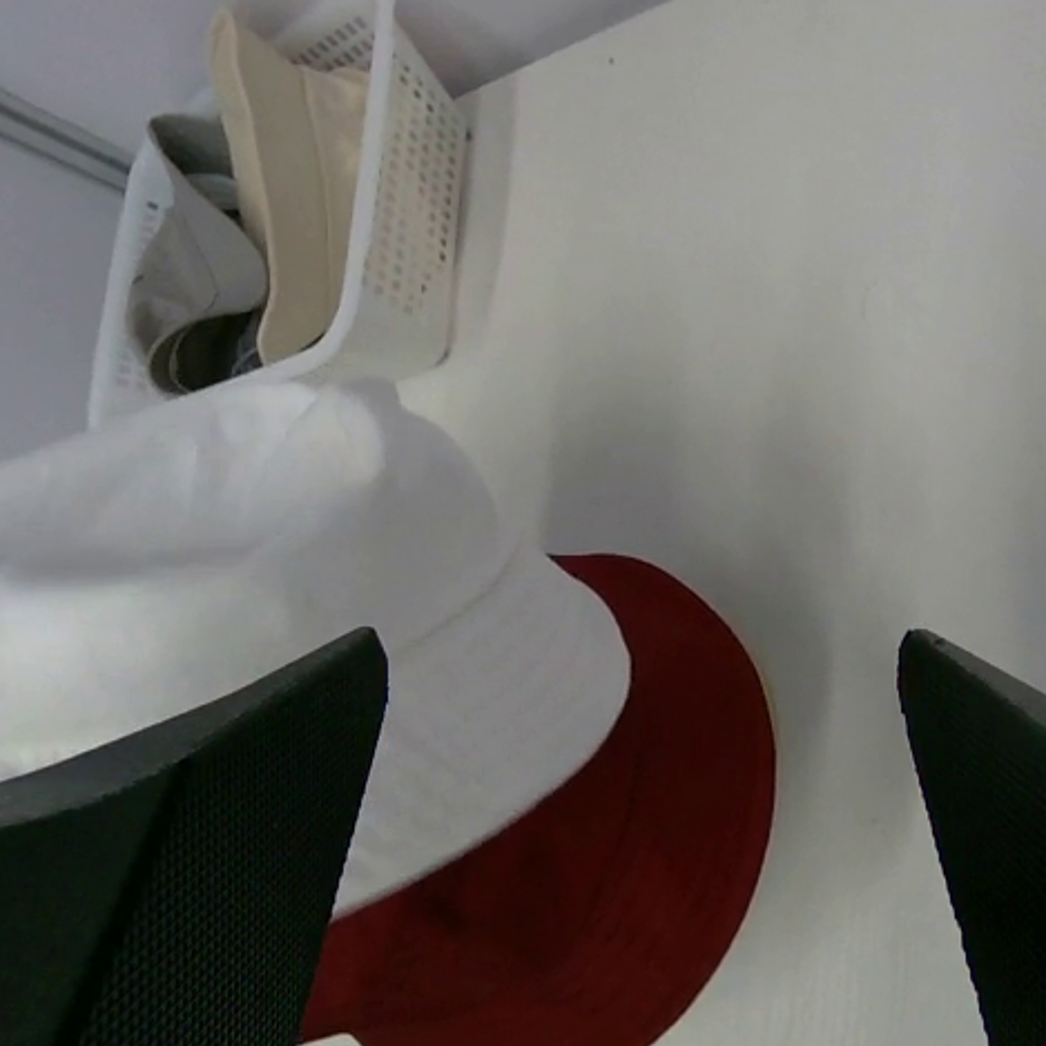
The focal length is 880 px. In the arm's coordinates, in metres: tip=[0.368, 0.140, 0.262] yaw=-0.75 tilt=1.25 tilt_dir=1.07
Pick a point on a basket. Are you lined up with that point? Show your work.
Basket: at (386, 333)
Spot straight below the gripper: (1030, 719)
Error right in the image ≈ -0.325 m
Error up in the image ≈ 0.243 m
Image right, in the arm's axes = (cos(yaw), sin(yaw)) = (cos(-0.75), sin(-0.75)) = (0.732, -0.682)
Image up, in the arm's axes = (-sin(yaw), cos(yaw)) = (0.682, 0.732)
Move = error right · image right + error up · image up = -0.325 · (0.732, -0.682) + 0.243 · (0.682, 0.732) = (-0.072, 0.400) m
Target = tip + move = (0.368, 0.140) + (-0.072, 0.400) = (0.296, 0.540) m
Distance to move = √((-0.072)² + 0.400²) = 0.406 m
Lined up (within 0.02 m)? 0.406 ≥ 0.02, so no
